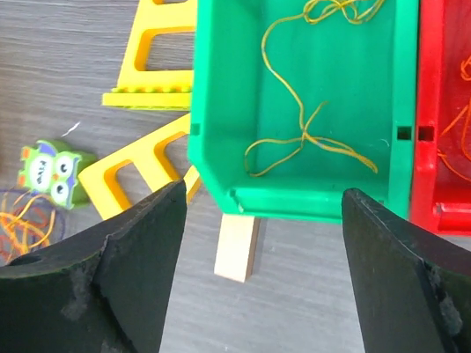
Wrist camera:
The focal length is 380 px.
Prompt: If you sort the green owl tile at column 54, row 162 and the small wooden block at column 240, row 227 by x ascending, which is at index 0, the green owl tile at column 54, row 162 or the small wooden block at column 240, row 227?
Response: the green owl tile

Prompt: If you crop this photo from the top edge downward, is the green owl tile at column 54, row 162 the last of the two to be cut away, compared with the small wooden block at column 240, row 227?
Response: no

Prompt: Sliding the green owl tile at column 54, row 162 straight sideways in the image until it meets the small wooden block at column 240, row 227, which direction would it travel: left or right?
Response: right

